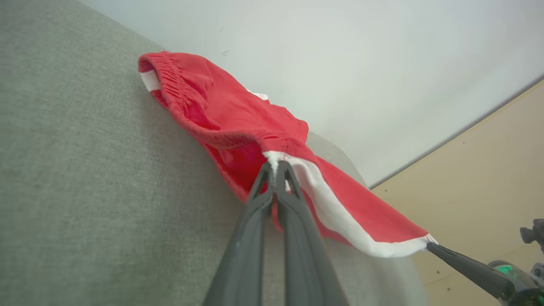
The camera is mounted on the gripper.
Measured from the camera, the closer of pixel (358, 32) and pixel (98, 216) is pixel (98, 216).
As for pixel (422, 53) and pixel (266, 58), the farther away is pixel (422, 53).
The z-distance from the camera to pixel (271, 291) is 16.7cm.
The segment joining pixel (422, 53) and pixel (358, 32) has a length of 28.2cm.
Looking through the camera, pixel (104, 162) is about 13.0cm away.
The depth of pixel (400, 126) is 91.7cm.
